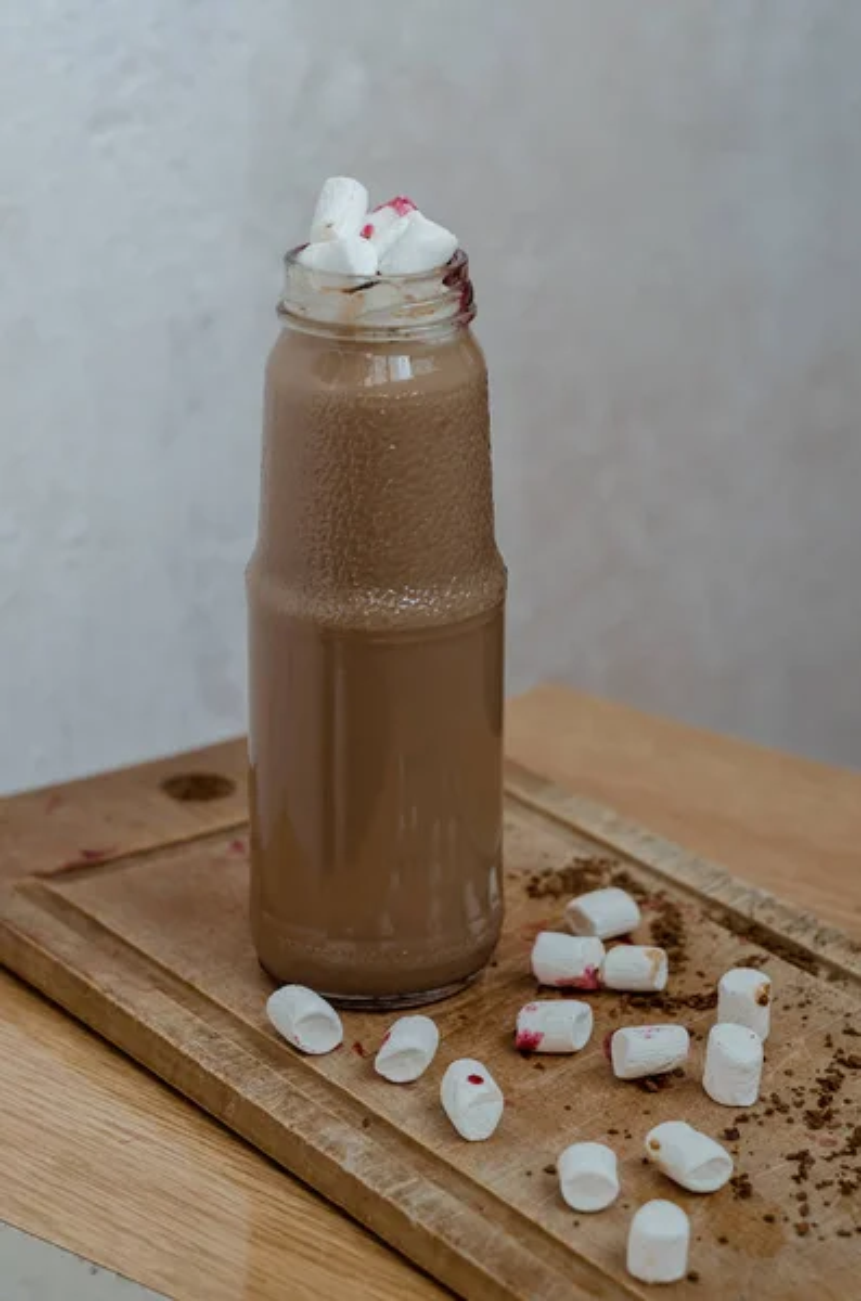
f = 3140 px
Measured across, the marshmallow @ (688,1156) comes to 1.3 cm.
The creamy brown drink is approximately 6.4 cm in width.
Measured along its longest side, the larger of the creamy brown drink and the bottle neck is the creamy brown drink.
